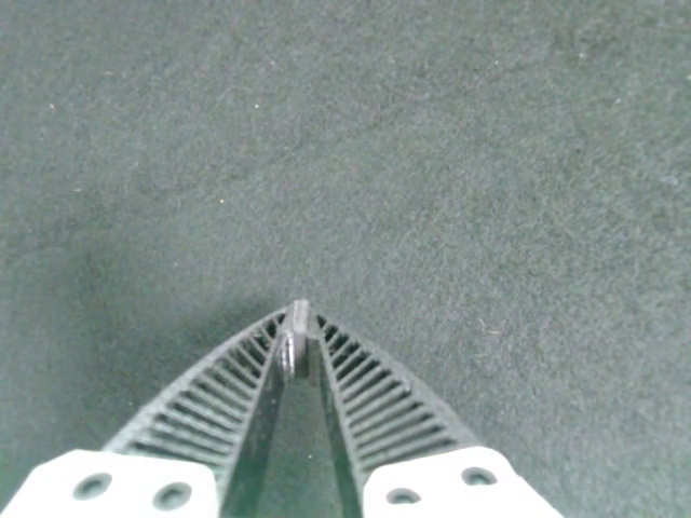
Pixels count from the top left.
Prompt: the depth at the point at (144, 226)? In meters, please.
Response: 0.169 meters.

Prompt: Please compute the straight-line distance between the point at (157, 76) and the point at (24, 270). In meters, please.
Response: 0.086 meters.

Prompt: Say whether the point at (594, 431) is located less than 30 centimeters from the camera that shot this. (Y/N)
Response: Y.

